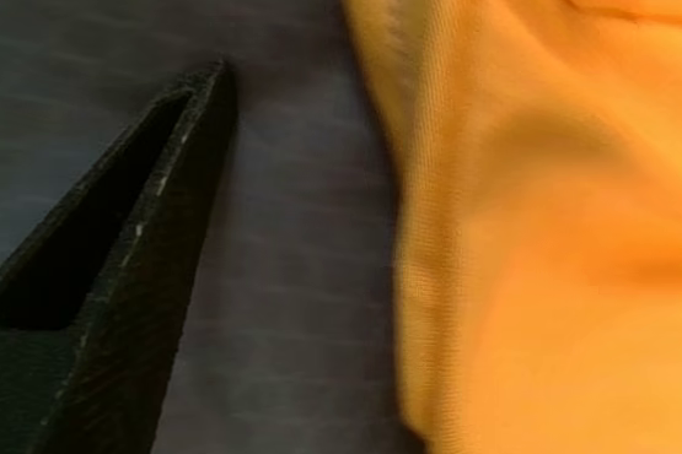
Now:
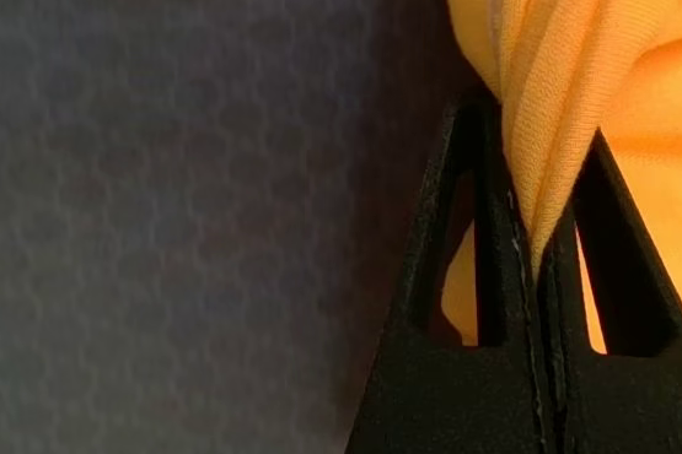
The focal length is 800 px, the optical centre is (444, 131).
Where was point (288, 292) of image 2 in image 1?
out of view
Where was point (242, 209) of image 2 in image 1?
out of view
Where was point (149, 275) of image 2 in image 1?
out of view
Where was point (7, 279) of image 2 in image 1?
out of view
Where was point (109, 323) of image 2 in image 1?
out of view
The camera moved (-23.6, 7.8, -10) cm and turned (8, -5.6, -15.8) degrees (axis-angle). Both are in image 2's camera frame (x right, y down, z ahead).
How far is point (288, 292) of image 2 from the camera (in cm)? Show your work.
Match in image 1: out of view, so can't triangulate
Depth by eye ≈ 14.1 cm
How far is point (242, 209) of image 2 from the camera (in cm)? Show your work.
Match in image 1: out of view, so can't triangulate
Depth by eye ≈ 13.5 cm
